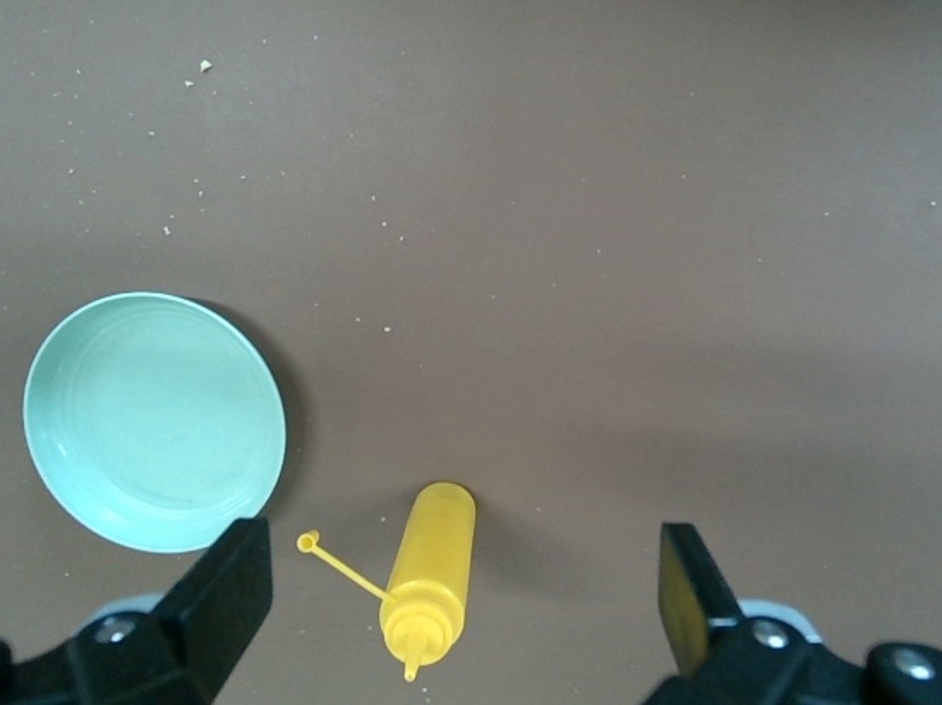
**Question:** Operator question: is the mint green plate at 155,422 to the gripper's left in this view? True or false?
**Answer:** true

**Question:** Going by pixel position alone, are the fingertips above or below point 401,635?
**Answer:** The fingertips appear above point 401,635 in the shot.

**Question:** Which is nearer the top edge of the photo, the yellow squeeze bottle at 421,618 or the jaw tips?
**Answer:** The jaw tips are nearer the top of the photo than the yellow squeeze bottle at 421,618.

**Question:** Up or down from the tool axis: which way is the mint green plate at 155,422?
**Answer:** You'd move down.

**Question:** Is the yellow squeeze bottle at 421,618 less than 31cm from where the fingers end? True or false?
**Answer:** true

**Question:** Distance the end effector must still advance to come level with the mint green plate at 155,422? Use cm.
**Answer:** It's 33.9cm.

